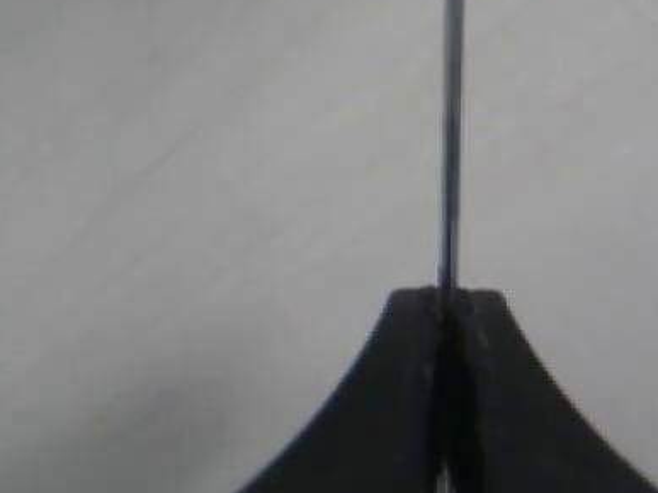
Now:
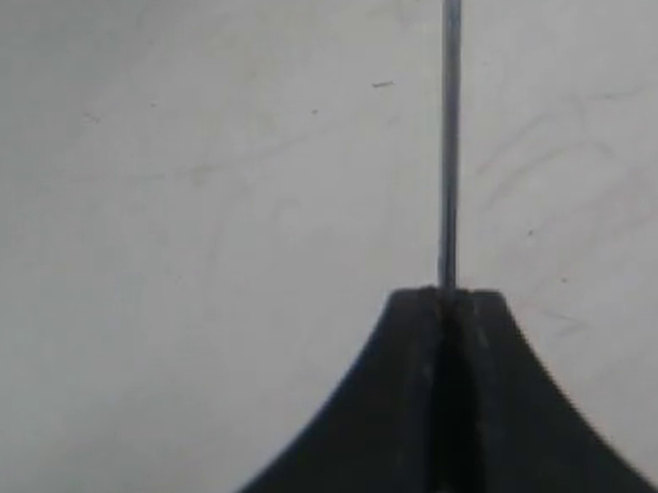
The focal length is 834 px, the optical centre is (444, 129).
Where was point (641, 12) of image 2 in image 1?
out of view
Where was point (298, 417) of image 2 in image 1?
[149, 100]
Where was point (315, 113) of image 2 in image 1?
out of view
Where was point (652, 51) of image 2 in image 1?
out of view
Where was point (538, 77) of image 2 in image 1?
out of view
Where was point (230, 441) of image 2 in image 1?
[74, 133]
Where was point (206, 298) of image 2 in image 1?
out of view
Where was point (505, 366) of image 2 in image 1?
on the gripper
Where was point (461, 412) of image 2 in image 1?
on the gripper
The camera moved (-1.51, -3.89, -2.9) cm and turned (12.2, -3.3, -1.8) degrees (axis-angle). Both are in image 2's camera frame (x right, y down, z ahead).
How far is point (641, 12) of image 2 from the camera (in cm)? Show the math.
Match in image 1: out of view, so can't triangulate
Depth by eye ≈ 16.5 cm
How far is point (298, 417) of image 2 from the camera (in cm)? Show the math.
Match in image 1: (149, 100)
Lens distortion: small
Without the rotation = (149, 100) rotated by (-12.2, 3.3, 1.8) degrees = (197, 270)
Disparity in y = 270 − 417 = -147 px
Pixels from centre = 270 − 129 = 141 px
Depth = (focal length × move down − pixels from centre × move ahead) / disparity = (834 × (-3.89) − 141 × (-2.9)) / (-147) = (-3244.26 − (-408.9)) / (-147) = -2835.36 / (-147) = 19.3 cm
